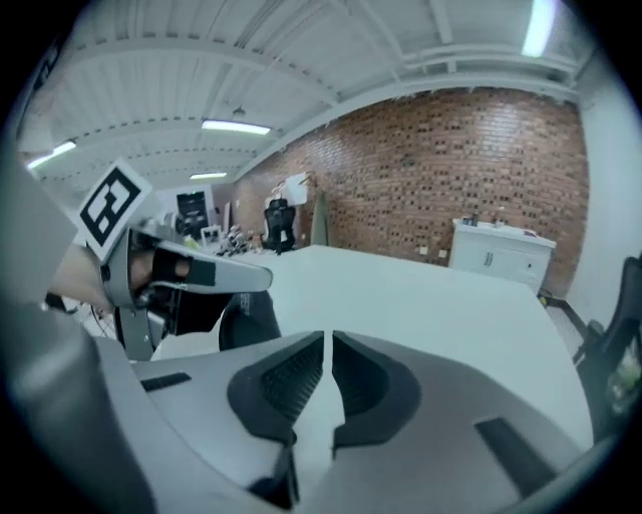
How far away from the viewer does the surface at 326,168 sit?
2362 mm
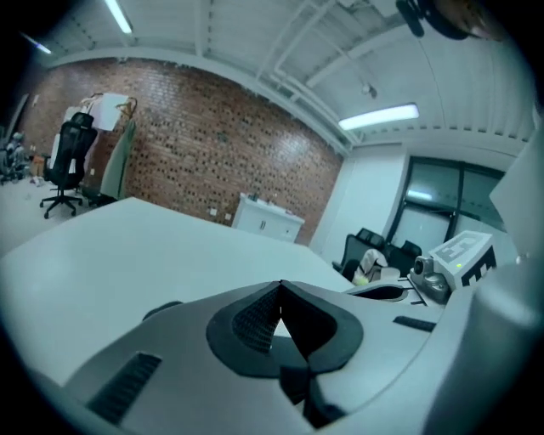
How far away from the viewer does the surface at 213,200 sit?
1841 mm
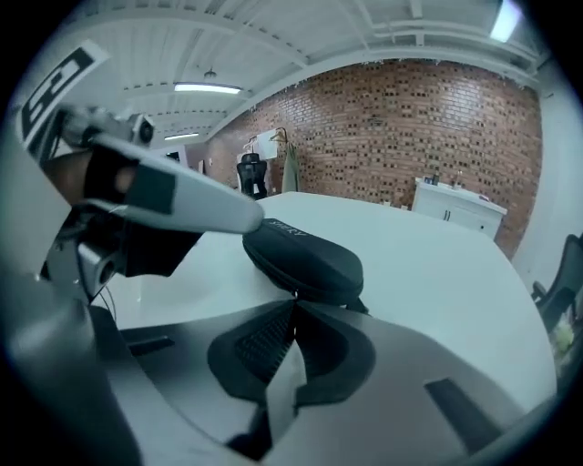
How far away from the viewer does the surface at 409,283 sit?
141 mm
